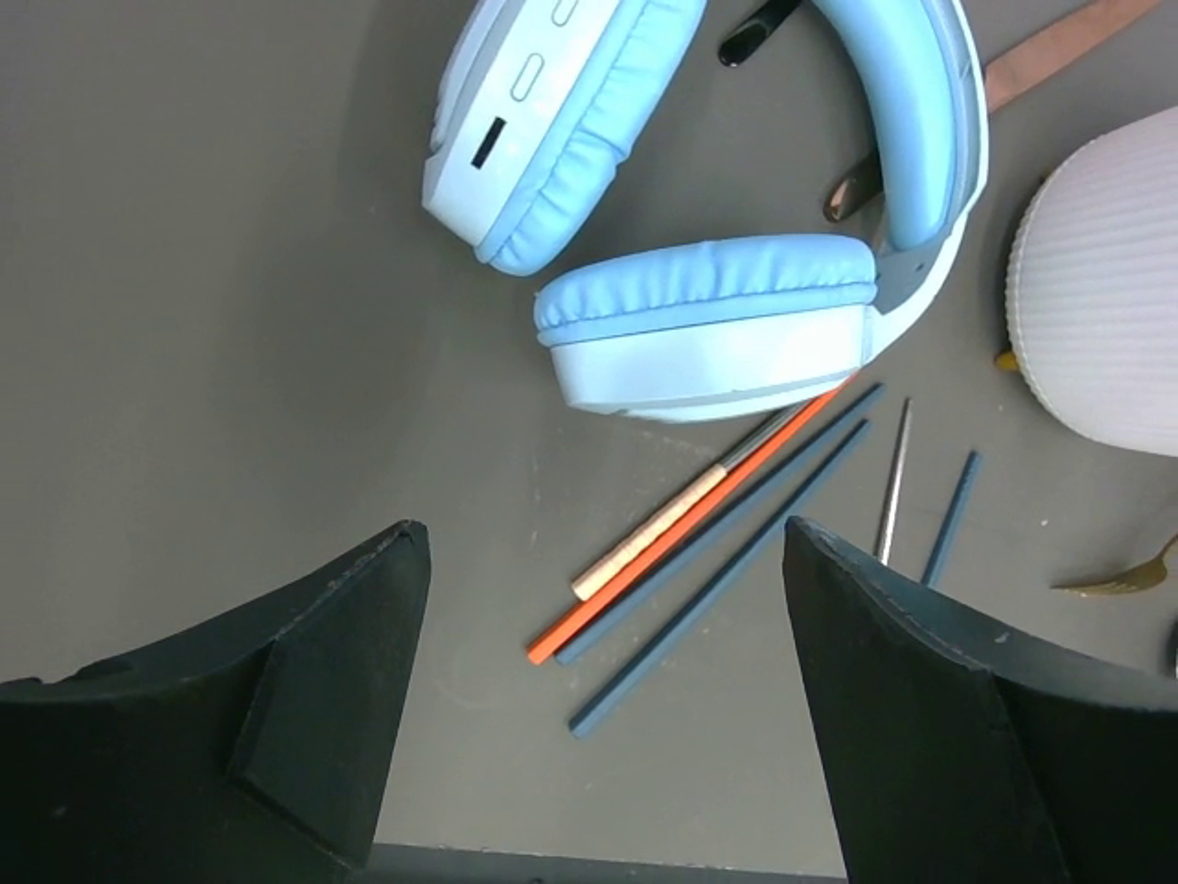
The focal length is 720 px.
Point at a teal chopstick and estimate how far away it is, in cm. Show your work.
Pixel: (656, 649)
Endpoints: (573, 734), (866, 433)
Apparent span = √((866 − 573)² + (734 − 433)²) = 420 px
True span ≈ 18.3 cm
Depth = focal length × true span ÷ apparent span = 720 × 18.3 ÷ 420 = 31.4 cm
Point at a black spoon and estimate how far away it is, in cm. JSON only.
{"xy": [746, 37], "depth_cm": 28.9}
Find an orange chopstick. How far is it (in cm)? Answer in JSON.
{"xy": [575, 621], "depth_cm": 29.2}
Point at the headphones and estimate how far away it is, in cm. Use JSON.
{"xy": [755, 323], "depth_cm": 20.6}
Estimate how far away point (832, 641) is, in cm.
11.8
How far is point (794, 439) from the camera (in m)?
0.317
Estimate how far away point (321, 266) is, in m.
0.258
